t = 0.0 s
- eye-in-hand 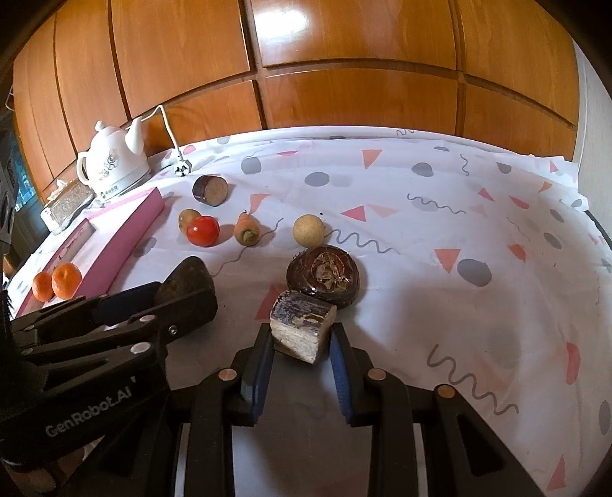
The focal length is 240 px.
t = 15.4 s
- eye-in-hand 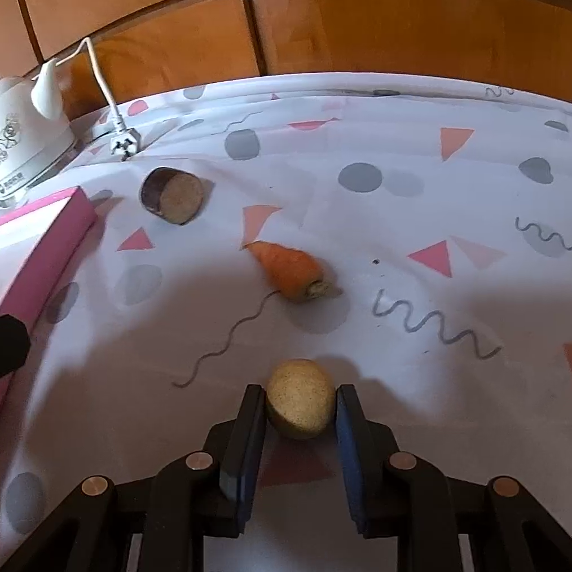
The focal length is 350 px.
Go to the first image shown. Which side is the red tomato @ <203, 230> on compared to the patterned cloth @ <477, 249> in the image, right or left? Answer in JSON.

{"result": "left"}

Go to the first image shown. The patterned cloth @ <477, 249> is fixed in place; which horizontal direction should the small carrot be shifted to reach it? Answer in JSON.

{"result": "right"}

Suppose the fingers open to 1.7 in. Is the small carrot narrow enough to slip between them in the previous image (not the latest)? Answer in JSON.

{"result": true}

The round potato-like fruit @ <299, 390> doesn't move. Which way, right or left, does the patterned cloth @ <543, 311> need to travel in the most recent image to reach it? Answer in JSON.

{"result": "left"}

